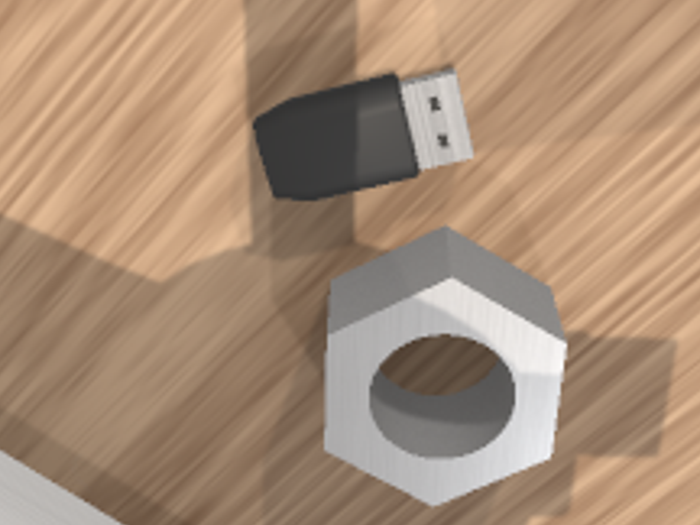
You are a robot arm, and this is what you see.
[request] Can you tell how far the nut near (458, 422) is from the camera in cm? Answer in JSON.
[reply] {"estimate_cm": 21.1}
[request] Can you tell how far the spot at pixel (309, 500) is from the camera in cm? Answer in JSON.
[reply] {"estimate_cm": 23.2}
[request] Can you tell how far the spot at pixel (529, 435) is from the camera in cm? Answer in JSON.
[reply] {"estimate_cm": 20.0}
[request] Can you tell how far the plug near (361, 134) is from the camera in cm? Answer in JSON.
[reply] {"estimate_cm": 18.9}
